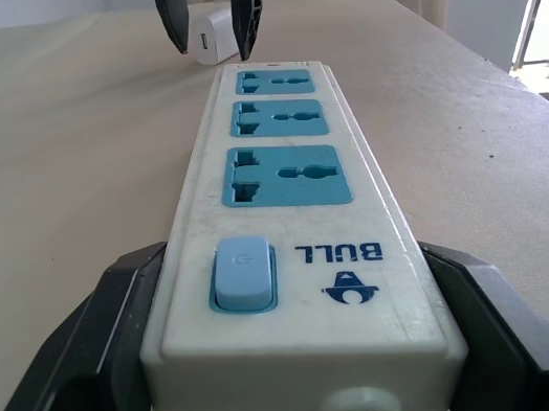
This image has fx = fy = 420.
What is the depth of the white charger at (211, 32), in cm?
31.1
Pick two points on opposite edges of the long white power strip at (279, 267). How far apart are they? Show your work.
Actual size ≈ 5.3 cm
Endpoints: (161, 272), (424, 263)
Size in the image = √((424 − 161)² + (272 − 263)²) = 263 px
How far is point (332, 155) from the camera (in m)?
0.122
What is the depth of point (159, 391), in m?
0.074
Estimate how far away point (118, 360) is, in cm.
6.4
